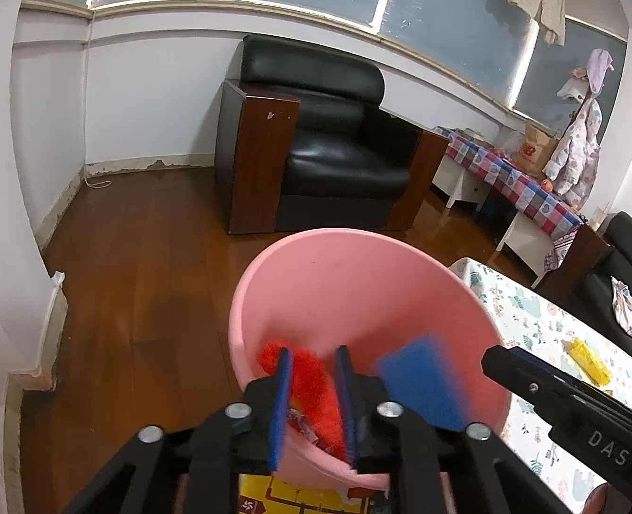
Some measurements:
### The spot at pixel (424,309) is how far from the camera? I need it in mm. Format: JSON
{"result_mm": 285}

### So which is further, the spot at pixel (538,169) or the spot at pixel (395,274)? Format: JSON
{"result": "spot at pixel (538,169)"}

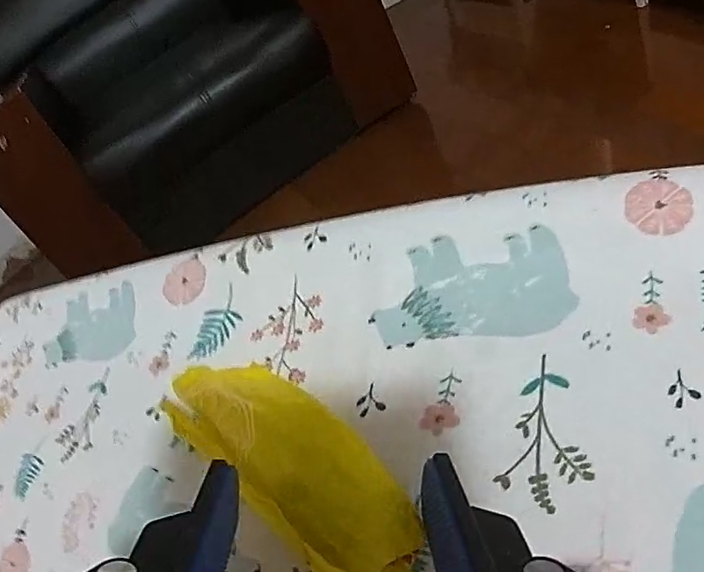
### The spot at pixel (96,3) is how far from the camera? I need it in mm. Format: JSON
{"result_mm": 1212}

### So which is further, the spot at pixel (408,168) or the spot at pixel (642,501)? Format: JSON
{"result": "spot at pixel (408,168)"}

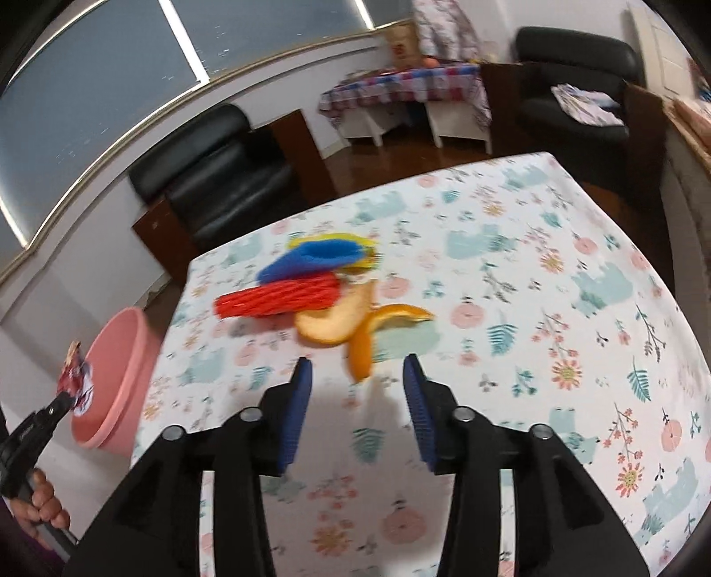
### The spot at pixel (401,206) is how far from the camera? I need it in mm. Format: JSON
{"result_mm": 281}

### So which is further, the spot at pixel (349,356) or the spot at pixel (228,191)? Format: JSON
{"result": "spot at pixel (228,191)"}

